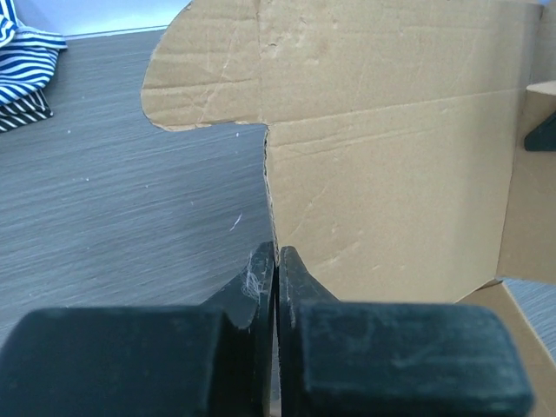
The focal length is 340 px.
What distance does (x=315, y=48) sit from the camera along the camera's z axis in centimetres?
15.6

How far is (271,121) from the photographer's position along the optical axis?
0.154 m

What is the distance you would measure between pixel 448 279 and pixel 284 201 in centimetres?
18.6

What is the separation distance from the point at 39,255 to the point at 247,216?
0.216m

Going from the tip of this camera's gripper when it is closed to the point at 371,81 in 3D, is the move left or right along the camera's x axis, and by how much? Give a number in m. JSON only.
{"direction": "right", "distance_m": 0.052}

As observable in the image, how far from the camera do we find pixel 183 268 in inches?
14.14

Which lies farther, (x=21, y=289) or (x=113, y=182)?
(x=113, y=182)

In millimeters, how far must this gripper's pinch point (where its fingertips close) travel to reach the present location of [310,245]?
48

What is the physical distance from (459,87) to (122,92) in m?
0.398

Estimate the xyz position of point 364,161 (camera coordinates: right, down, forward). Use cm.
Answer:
(5.0, -2.8, 19.7)

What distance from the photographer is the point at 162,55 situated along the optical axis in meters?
0.120

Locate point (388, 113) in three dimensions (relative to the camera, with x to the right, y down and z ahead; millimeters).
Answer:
(64, -56, 196)

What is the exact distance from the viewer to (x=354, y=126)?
0.185 meters

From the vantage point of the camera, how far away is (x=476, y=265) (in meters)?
0.298

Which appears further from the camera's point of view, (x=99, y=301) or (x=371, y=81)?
(x=99, y=301)

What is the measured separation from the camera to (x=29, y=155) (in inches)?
15.13

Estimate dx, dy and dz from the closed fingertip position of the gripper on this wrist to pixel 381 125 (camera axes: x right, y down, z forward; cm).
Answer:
(6.2, -6.6, 4.7)

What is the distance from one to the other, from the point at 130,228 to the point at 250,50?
28.8cm

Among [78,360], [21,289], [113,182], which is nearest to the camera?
[78,360]

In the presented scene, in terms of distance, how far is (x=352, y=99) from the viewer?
17.8 cm

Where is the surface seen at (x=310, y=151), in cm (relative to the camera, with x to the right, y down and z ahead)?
(1.6, -3.0, 17.3)

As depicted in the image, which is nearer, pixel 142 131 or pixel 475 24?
pixel 475 24

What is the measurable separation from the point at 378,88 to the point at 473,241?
0.572 feet

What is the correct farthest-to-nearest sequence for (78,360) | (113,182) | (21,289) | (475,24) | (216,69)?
(113,182) → (21,289) → (475,24) → (216,69) → (78,360)

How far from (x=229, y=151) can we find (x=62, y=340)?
409mm

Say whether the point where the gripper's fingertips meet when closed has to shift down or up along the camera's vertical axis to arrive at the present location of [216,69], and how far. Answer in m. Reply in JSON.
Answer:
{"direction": "up", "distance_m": 0.071}

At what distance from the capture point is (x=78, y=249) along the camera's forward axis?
1.148 ft
